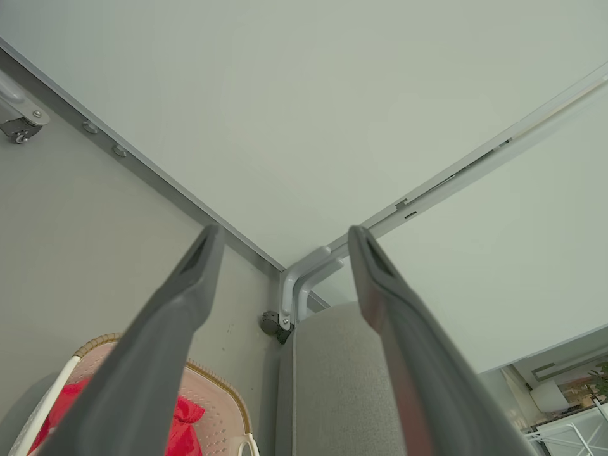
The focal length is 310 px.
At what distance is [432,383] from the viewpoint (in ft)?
0.201

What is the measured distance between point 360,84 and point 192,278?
69.2cm

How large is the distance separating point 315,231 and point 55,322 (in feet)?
2.112

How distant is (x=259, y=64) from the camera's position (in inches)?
24.95

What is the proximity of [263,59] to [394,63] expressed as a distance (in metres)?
0.275

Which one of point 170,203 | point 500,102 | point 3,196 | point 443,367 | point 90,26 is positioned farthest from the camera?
point 170,203

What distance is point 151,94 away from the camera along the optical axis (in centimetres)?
65.4

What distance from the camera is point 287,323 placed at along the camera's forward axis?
2.878 ft

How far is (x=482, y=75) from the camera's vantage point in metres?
0.676

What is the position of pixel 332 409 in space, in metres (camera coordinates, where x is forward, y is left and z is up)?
(0.588, -0.053, -0.337)

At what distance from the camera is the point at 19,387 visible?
0.396 meters

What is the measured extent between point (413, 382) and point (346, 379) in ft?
2.015

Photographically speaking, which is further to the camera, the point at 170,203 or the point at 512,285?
the point at 512,285

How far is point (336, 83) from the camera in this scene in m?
0.669

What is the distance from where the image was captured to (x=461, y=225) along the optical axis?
92.4 cm

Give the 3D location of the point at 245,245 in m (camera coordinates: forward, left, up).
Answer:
(1.024, 0.193, -0.057)

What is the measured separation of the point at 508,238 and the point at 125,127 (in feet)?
3.590

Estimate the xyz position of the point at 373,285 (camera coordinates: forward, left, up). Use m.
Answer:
(0.084, -0.018, -0.015)

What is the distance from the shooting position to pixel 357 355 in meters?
0.639

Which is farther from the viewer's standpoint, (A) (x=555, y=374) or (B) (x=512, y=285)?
(A) (x=555, y=374)

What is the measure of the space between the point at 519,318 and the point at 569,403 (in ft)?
13.746

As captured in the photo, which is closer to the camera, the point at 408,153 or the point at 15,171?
the point at 15,171

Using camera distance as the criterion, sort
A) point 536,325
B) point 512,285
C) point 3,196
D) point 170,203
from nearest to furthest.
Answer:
1. point 3,196
2. point 170,203
3. point 512,285
4. point 536,325
